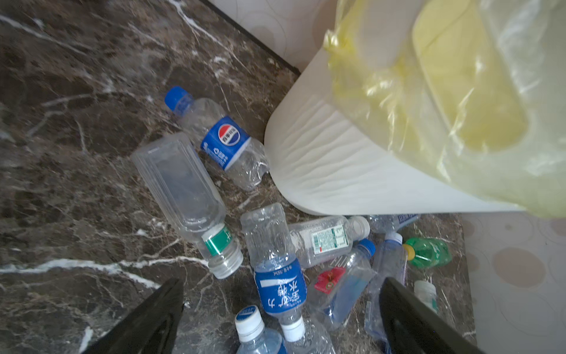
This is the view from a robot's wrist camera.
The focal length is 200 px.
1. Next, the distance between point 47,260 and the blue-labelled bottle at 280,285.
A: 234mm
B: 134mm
A: 234mm
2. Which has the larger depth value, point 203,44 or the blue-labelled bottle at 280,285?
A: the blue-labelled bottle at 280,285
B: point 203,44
B: point 203,44
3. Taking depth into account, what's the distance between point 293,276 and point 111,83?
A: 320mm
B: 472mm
A: 320mm
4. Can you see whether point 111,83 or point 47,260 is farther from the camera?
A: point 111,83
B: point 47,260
A: point 111,83
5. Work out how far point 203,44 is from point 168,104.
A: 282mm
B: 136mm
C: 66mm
B: 136mm
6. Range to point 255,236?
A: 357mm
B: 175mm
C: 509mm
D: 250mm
D: 250mm
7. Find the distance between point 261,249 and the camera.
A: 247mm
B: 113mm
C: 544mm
A: 247mm
